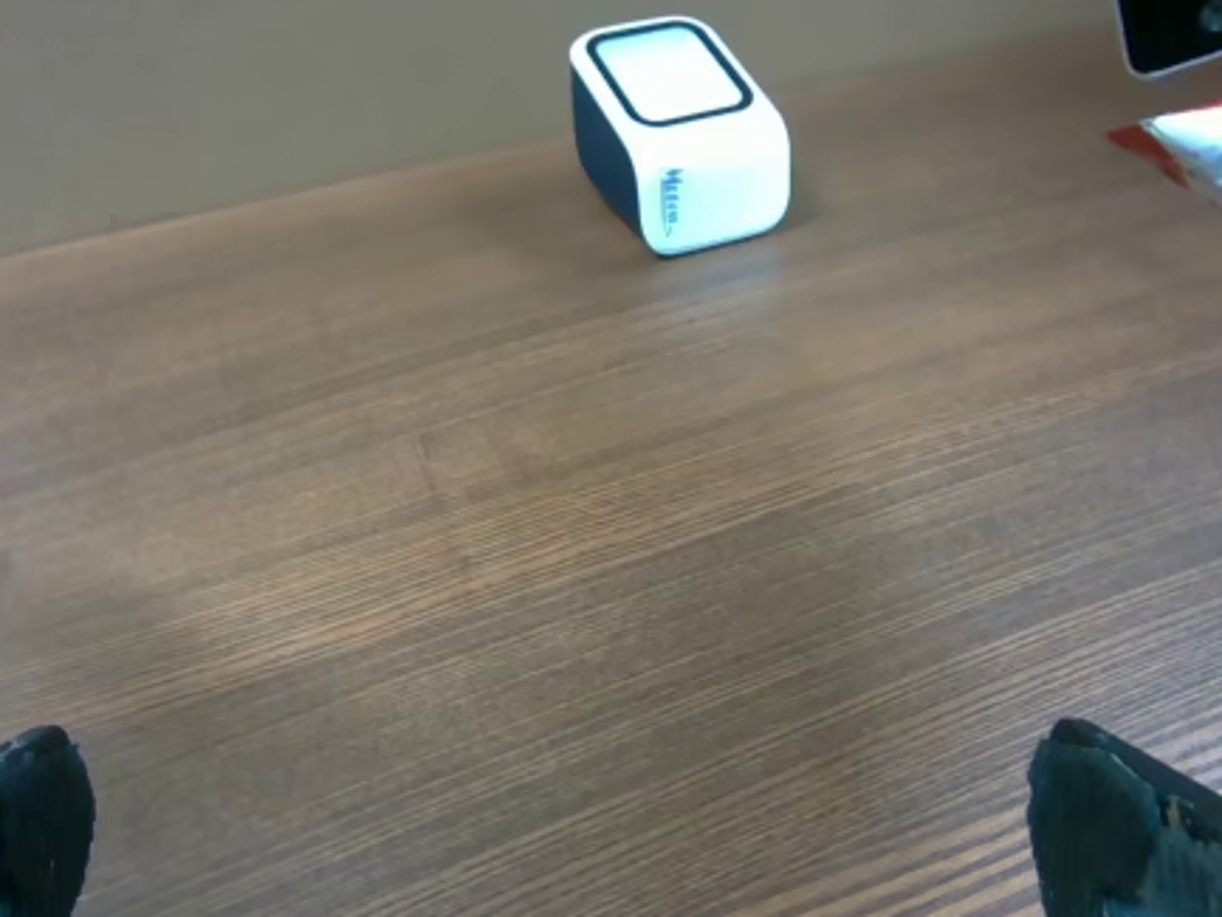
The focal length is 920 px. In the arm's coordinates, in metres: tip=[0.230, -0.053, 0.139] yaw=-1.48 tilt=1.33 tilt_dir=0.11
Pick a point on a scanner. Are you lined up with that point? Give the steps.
Scanner: at (675, 134)
Going straight down, the gripper lands: below the image
Gap right in the image: about 0.050 m
Gap up in the image: about 0.409 m
Image right, in the arm's axes = (cos(yaw), sin(yaw)) = (cos(-1.48), sin(-1.48)) = (0.091, -0.996)
Image up, in the arm's axes = (-sin(yaw), cos(yaw)) = (0.996, 0.091)
Move = gap right * image right + gap up * image up = 0.050 * (0.091, -0.996) + 0.409 * (0.996, 0.091) = (0.412, -0.013) m
Goal = tip + move = (0.230, -0.053) + (0.412, -0.013) = (0.642, -0.066) m
Distance to move = sqrt(0.412^2 + (-0.013)^2) = 0.412 m
Lined up (within 0.02 m)? 0.412 >= 0.02, so no
